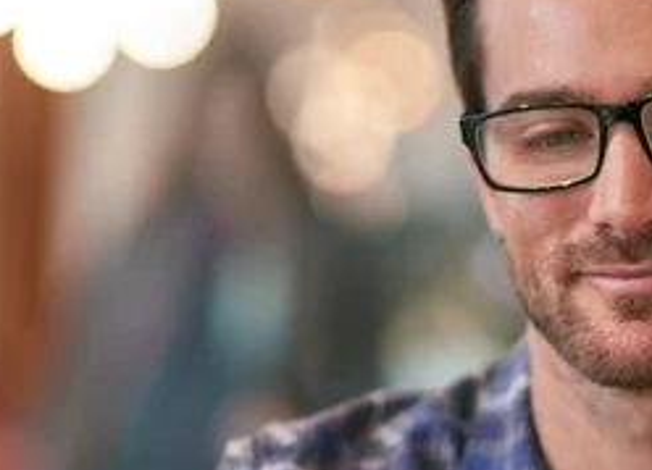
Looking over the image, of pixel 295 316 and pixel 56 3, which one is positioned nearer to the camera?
pixel 56 3

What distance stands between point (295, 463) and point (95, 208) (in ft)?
21.0

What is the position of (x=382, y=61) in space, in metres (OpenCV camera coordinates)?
(0.26, -0.79, 9.04)

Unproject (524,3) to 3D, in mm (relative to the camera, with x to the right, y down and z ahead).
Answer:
(137, -160, 1358)

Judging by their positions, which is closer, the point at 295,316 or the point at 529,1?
the point at 529,1

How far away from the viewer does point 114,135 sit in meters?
8.14

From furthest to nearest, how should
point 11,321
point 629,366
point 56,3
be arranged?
point 11,321, point 56,3, point 629,366

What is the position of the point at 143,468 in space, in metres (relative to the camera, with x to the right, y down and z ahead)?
(-0.42, 0.54, 4.56)

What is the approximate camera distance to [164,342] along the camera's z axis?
474 cm

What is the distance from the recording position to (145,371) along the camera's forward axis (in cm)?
474

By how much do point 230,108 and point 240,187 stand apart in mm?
220

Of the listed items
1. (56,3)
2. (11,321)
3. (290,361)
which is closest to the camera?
(56,3)

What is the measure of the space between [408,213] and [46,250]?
490 cm

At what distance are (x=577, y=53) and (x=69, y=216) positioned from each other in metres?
6.54

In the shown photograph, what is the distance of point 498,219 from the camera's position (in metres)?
1.41

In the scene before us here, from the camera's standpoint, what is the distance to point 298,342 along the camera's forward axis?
5.19 metres

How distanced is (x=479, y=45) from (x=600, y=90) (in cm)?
13

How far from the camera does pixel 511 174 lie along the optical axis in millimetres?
1366

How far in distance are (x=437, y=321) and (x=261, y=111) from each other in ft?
23.8

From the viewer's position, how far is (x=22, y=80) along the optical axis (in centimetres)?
765

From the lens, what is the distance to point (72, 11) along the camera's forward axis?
169 inches

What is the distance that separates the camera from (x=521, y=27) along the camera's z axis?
1358 millimetres

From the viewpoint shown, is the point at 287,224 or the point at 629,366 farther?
the point at 287,224
